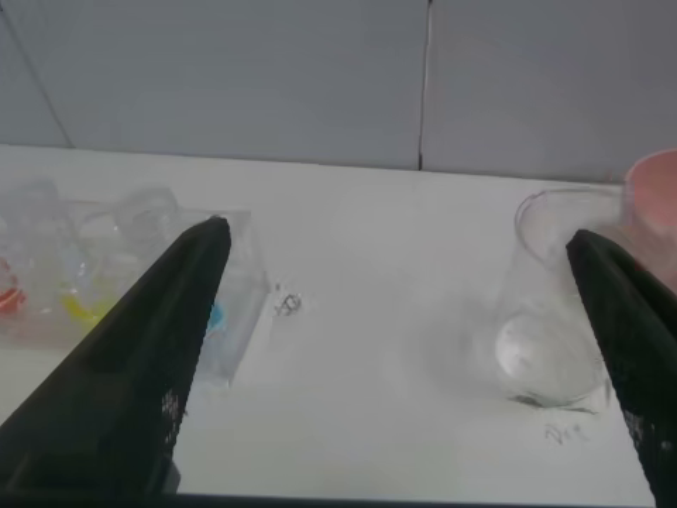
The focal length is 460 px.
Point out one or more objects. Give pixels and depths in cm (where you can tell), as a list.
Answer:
- rack (82, 268): 28.2 cm
- beaker (550, 302)

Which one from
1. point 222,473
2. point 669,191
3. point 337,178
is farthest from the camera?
point 337,178

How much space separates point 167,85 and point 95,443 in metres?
0.457

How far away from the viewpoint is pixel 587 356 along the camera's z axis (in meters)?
0.287

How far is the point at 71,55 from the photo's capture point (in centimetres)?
45.7

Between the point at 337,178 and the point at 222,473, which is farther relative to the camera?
the point at 337,178

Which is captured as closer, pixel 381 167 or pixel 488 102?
pixel 488 102

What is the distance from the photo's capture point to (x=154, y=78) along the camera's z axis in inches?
17.90

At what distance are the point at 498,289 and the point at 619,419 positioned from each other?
11.6cm

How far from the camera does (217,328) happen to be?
1.042ft

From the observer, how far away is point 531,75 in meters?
0.379

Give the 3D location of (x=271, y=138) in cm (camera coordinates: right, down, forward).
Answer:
(-6.8, -11.7, 47.3)

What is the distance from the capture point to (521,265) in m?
0.354

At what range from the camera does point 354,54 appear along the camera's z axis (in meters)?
0.400

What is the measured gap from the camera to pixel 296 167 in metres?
0.477

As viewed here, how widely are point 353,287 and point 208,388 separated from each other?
0.409ft

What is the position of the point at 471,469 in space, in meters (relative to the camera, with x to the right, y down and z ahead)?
(0.073, 0.117, 0.243)

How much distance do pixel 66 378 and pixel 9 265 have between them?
315 millimetres
